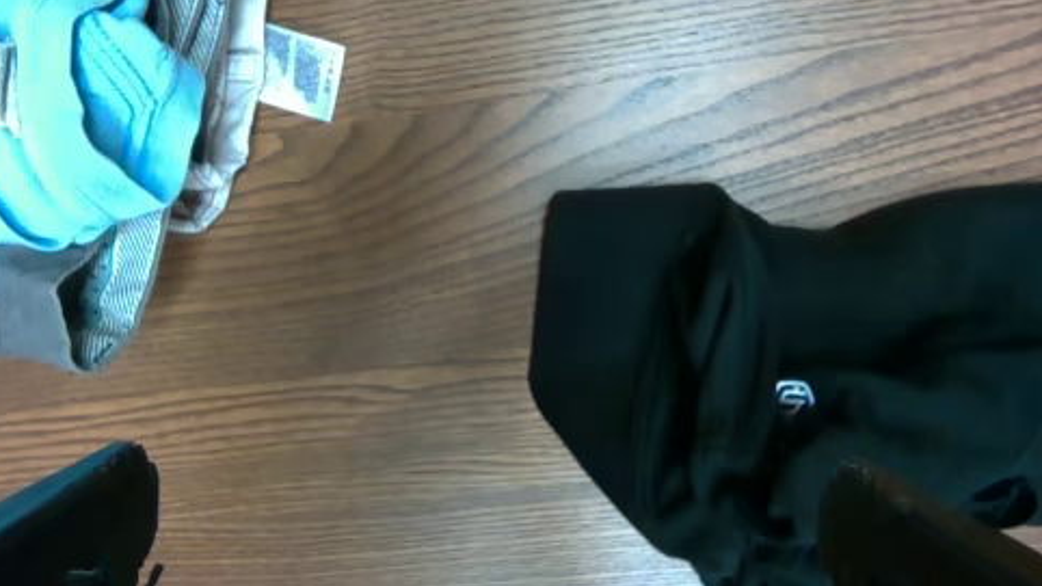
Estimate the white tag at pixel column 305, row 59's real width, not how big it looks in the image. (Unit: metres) Something like 0.034 metres.
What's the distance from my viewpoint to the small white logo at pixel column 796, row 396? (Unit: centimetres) I'd say 27.0 centimetres.
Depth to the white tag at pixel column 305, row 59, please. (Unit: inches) The white tag at pixel column 305, row 59 sits about 12.9 inches away.
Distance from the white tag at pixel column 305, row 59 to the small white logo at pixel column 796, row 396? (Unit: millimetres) 257 millimetres or so.
